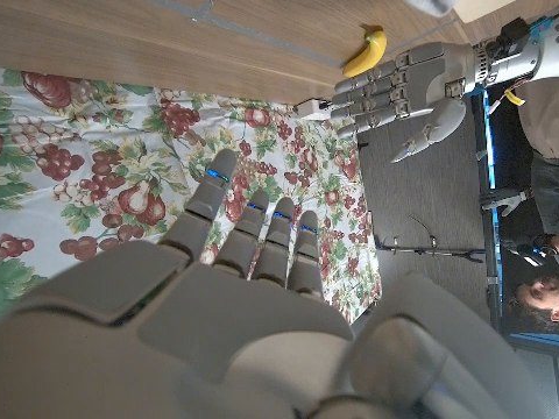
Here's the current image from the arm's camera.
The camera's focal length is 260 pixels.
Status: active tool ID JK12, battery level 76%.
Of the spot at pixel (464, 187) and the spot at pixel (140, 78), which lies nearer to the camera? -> It's the spot at pixel (140, 78).
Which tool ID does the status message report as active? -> The active tool ID is JK12.
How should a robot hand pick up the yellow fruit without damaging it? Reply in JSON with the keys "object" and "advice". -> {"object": "banana", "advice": "Grip it gently around the middle with light, even pressure so it does not bruise."}
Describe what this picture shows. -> Two grey robot hands are seen near a fruit-patterned cloth and a banana on a wooden surface, with a person at the right edge.
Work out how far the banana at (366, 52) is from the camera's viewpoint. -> Looks like 54.5cm.
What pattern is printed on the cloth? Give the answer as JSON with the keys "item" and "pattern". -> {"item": "cloth", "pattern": "red fruit and green leaves on a white background"}
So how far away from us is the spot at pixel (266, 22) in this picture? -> It's about 43.3cm away.
